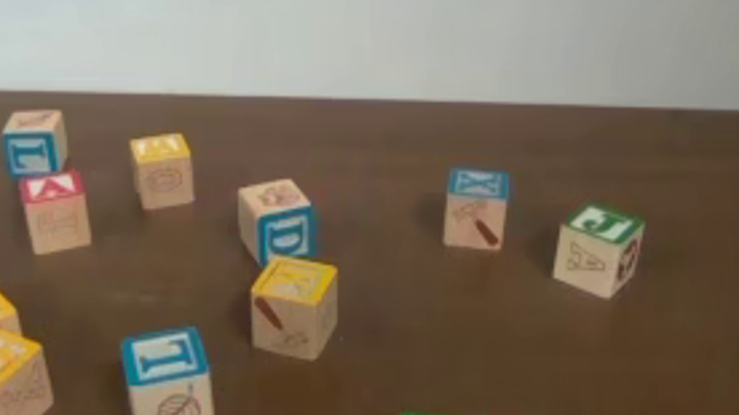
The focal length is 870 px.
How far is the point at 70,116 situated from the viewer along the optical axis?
605mm

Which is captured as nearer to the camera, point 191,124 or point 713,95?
point 191,124

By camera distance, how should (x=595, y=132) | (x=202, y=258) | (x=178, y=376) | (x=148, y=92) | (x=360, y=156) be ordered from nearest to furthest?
(x=178, y=376) < (x=202, y=258) < (x=360, y=156) < (x=595, y=132) < (x=148, y=92)

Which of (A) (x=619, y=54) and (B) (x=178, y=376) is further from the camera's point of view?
(A) (x=619, y=54)

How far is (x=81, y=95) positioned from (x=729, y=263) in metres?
0.45

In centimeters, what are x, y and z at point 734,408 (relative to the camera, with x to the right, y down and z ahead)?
(15.0, 8.3, 37.0)

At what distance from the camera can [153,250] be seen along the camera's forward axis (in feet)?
1.50

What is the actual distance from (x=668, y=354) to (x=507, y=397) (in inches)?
3.27

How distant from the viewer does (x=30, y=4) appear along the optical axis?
60.8 cm

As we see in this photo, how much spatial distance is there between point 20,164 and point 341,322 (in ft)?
0.78

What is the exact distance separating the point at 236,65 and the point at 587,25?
251 millimetres

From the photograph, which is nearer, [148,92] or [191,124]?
[191,124]

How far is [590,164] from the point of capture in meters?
0.56

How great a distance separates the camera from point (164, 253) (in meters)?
0.46

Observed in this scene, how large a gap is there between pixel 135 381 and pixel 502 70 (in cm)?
40.1

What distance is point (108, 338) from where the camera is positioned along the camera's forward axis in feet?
1.28

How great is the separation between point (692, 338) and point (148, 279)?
261 millimetres

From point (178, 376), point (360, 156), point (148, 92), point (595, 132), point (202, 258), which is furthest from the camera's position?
point (148, 92)

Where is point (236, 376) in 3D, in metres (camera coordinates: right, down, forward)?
(-0.058, 0.072, 0.371)

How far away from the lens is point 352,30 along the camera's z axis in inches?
24.36

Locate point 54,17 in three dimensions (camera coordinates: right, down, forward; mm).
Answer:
(-229, -138, 613)

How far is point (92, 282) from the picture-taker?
427 mm

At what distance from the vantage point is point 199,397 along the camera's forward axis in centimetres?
33.2
